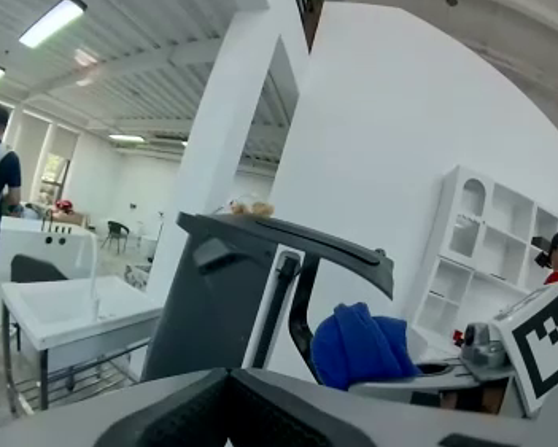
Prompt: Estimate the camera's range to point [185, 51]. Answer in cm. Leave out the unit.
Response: 193.3

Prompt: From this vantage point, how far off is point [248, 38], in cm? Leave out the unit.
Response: 125.9

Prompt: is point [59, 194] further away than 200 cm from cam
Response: yes

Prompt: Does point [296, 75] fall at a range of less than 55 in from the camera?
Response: no

